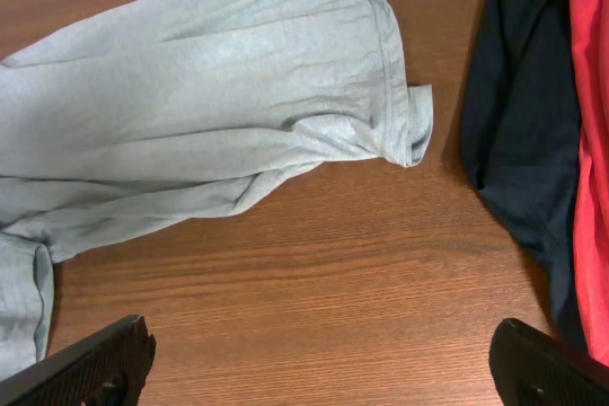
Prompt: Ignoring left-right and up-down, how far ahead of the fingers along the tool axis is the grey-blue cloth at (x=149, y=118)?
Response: Roughly 0.301 m.

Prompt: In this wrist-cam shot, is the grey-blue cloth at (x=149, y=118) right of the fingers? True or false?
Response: False.

